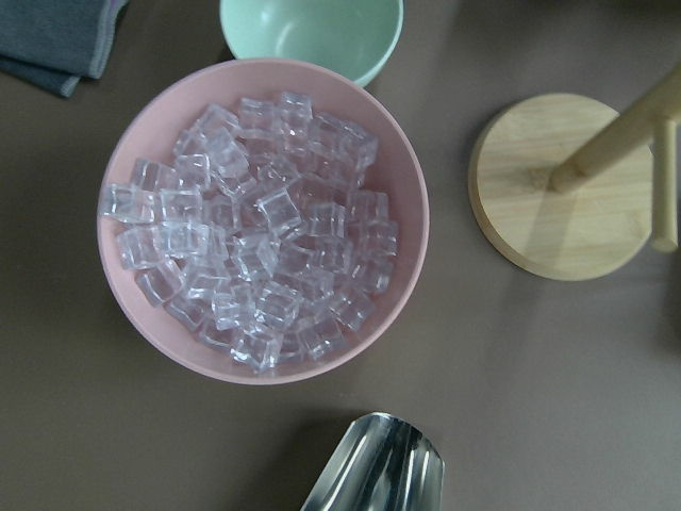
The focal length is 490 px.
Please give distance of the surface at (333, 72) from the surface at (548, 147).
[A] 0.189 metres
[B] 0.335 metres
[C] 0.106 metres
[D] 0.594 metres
[A]

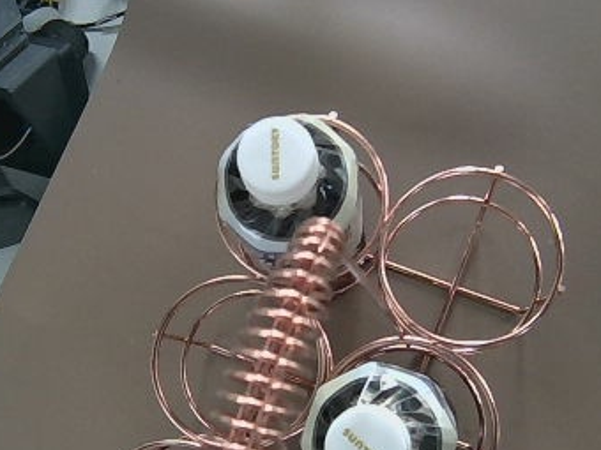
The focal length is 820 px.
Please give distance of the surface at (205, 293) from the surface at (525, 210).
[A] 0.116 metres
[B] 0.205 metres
[B]

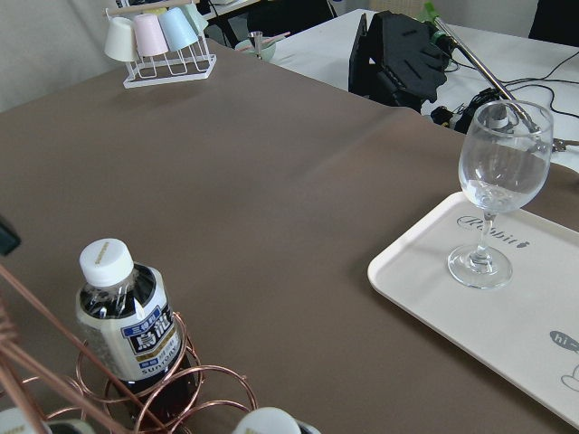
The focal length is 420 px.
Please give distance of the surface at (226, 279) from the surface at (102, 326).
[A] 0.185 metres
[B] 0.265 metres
[B]

